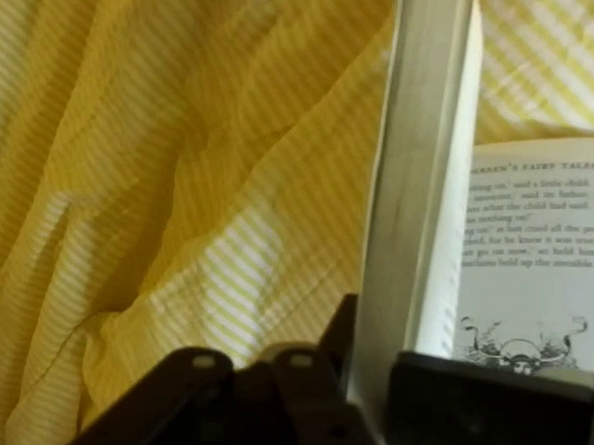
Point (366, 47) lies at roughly 32.3 cm from the camera.
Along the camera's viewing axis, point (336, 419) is 10.0 cm out.
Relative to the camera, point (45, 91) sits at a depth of 49.3 cm.
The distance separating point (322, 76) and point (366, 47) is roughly 2.7 cm.
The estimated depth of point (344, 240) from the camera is 33.0 cm.
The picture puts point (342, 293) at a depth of 33.9 cm.
